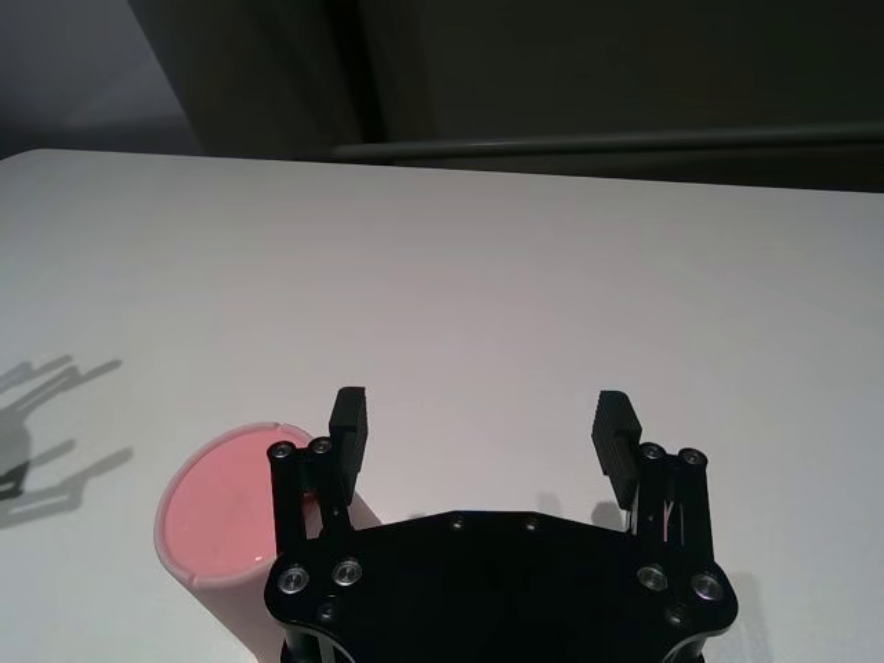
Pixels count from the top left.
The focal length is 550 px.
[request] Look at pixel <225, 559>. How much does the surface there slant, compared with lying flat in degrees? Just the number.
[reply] 7
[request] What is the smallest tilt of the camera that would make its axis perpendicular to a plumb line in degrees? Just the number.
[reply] 44
